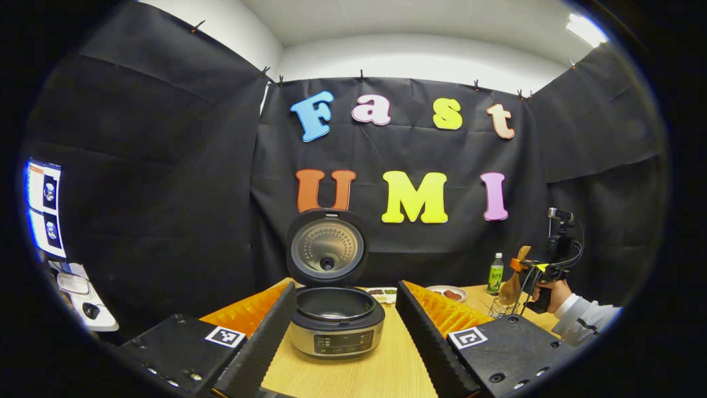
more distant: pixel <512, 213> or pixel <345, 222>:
Pixel <512, 213>.
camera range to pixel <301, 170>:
112.3 centimeters.
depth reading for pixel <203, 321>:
7.1 centimeters.
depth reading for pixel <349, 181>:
110.5 centimeters.
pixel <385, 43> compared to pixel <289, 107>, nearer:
Pixel <289, 107>.
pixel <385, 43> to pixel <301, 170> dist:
179.5 centimeters.
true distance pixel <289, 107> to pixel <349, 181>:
65.7 centimeters.
